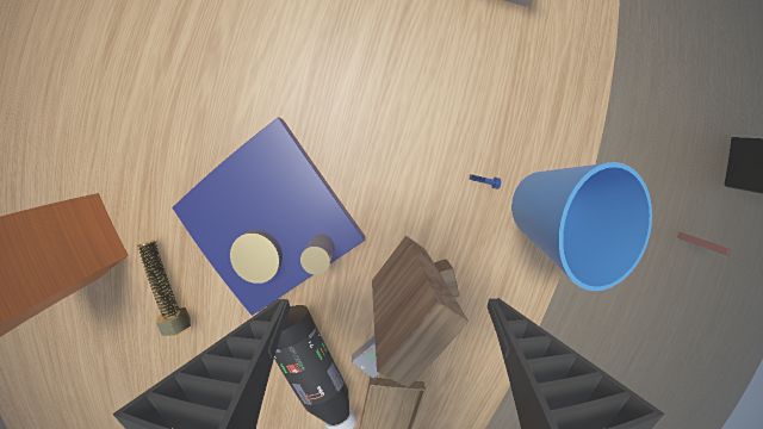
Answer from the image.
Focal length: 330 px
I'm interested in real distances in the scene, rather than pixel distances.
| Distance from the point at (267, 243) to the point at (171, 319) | 5.0 inches |
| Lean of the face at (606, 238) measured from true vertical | 8 deg |
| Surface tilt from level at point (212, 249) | 0 deg |
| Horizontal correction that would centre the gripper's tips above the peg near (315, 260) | 1.8 inches |
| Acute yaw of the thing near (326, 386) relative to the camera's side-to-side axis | 71 deg |
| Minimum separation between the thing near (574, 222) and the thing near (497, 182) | 0.7 inches |
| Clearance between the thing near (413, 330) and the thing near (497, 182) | 2.6 inches |
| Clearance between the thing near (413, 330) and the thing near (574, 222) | 2.7 inches |
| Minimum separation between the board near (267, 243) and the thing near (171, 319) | 1.4 inches |
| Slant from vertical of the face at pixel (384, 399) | 90 deg |
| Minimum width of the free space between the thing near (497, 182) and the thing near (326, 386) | 6.6 inches |
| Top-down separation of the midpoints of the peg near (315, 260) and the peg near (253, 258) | 2.1 inches |
